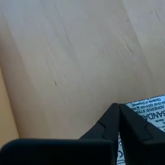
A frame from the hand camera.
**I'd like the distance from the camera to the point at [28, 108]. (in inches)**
5.2 in

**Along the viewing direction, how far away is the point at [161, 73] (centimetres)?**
9.1 cm

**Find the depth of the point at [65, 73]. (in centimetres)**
11.7 cm

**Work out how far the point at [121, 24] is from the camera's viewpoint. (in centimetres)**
9.8 cm

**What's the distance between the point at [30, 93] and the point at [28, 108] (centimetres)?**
1.3 cm

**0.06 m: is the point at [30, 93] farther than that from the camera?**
yes

